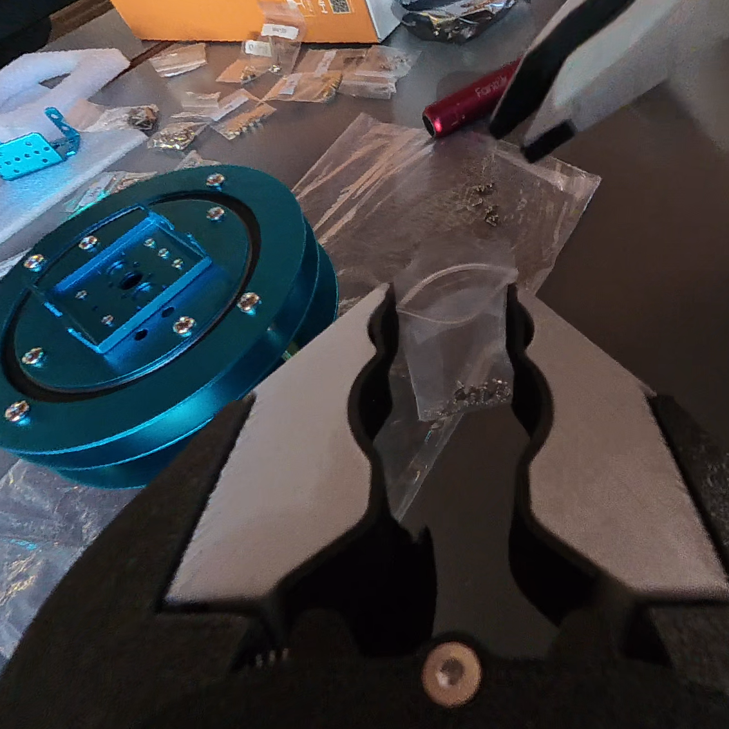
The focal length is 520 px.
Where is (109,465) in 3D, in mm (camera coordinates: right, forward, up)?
(-72, 173, -29)

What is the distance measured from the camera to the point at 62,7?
1.119 meters

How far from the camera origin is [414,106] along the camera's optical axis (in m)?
0.332

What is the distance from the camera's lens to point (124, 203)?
0.722 ft

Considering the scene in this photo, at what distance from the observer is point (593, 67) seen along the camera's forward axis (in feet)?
0.403

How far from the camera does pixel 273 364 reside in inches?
6.47

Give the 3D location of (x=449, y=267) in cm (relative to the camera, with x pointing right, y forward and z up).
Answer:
(2.4, 13.6, 2.7)

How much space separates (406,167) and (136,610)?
276 millimetres

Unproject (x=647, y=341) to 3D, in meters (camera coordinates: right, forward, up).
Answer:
(0.114, 0.189, 0.010)

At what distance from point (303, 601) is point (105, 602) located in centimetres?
2.3

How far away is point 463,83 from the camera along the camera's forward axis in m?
0.328

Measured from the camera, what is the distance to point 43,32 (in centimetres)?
183.9

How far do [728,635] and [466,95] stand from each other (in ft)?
0.996

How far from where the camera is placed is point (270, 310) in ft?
0.526

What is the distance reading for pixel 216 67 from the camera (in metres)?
0.453
